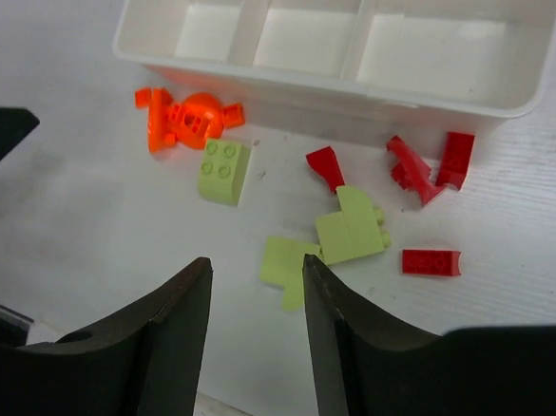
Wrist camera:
does the camera sit more than 3 centimetres from the surface at (115, 321)
yes
does the camera sit more than 30 centimetres from the surface at (48, 117)
yes
does the camera sit more than 10 centimetres from the surface at (204, 407)
yes
does the camera sit more than 17 centimetres from the surface at (205, 199)
yes
does the camera sit more than 90 centimetres from the surface at (38, 251)
no
does the camera sit more than 60 centimetres from the surface at (234, 208)
no
